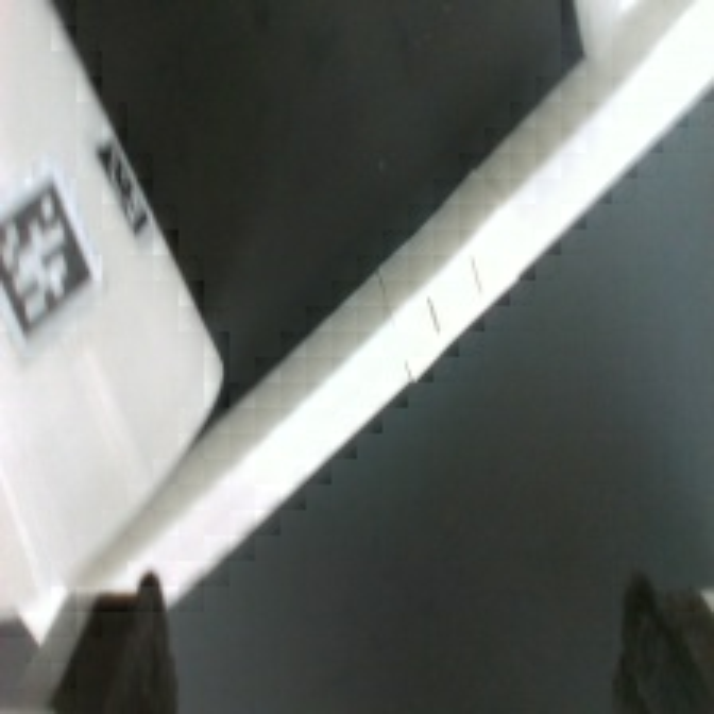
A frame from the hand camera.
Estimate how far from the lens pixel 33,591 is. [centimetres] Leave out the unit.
15.1
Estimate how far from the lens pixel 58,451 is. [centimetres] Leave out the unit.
14.6
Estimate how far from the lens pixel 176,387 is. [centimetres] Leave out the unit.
16.6
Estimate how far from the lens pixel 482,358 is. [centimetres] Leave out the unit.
25.6
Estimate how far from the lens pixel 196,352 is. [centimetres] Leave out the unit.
17.7
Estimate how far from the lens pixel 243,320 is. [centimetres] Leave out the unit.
22.7
